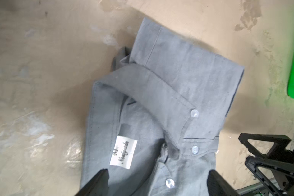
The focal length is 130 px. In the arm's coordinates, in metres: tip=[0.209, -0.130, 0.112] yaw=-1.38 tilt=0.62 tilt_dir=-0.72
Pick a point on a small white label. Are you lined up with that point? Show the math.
Small white label: at (123, 151)
Spot straight below the gripper: (127, 142)
Offset right in the picture: about -0.005 m
Offset up in the picture: about -0.009 m
Picture right, in the arm's axes = (cos(yaw), sin(yaw)) = (cos(-1.38), sin(-1.38)) = (0.190, -0.982)
Picture up, in the arm's axes = (-sin(yaw), cos(yaw)) = (0.982, 0.190)
Move = offset right * picture right + offset up * picture up = -0.005 * (0.190, -0.982) + (-0.009) * (0.982, 0.190) = (-0.010, 0.003) m
Target = tip + move = (0.209, -0.130) + (-0.010, 0.003) = (0.199, -0.127) m
Length of the move = sqrt((-0.010)^2 + 0.003^2) = 0.010 m
Lined up (within 0.02 m)? 0.010 < 0.02, so yes
